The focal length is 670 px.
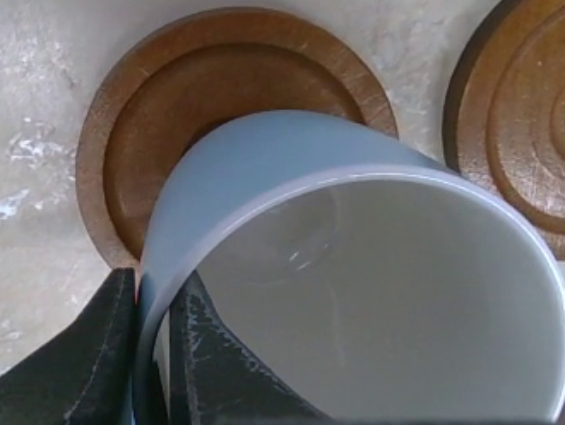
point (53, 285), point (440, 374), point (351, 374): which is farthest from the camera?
point (53, 285)

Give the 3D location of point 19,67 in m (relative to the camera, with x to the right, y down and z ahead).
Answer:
(-0.085, -0.047, 0.205)

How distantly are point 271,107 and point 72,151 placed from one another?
0.069m

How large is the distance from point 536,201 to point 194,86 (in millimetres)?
132

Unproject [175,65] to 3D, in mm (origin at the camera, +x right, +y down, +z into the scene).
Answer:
(-34, -46, 206)

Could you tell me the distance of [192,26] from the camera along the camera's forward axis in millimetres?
201

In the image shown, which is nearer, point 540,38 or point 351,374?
point 351,374

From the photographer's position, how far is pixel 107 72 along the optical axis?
0.211 metres

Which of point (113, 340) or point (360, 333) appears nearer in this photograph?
point (113, 340)

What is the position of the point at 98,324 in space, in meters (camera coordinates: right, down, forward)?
(-0.029, 0.018, 0.105)

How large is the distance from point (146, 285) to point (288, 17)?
0.374 feet

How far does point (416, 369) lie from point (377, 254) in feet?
0.126

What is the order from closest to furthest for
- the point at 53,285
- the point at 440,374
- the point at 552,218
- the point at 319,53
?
the point at 440,374 < the point at 319,53 < the point at 53,285 < the point at 552,218

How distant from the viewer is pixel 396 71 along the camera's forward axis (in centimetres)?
23.3

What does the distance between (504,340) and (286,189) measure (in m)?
0.069

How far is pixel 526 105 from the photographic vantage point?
238 millimetres

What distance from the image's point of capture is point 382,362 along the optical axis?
0.188 metres

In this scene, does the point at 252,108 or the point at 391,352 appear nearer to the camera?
the point at 391,352

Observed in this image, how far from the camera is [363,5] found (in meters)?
0.221

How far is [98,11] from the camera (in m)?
0.204

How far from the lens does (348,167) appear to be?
11.8 cm

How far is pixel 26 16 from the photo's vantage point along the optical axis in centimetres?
19.9

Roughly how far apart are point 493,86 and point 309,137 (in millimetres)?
103
